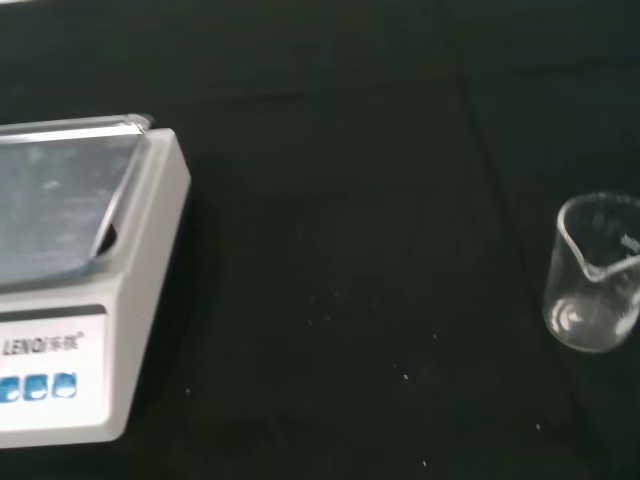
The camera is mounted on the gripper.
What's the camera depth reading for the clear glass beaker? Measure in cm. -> 32.0
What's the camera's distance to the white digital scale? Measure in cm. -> 37.4
